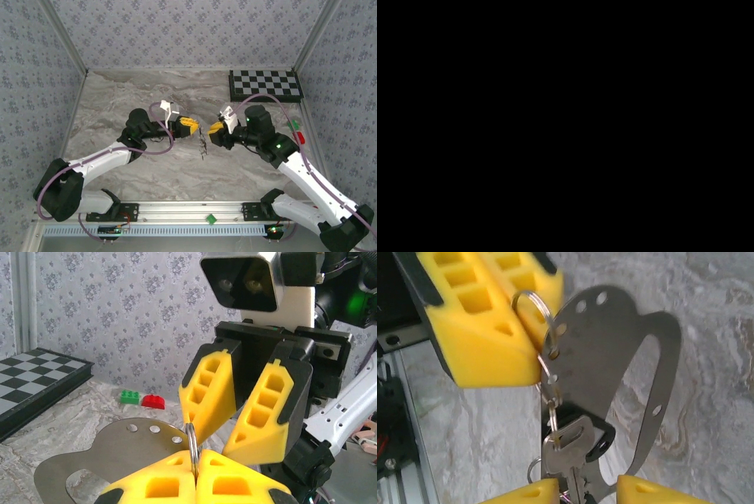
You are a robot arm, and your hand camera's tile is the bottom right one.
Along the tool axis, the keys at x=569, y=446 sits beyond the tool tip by 1 in.
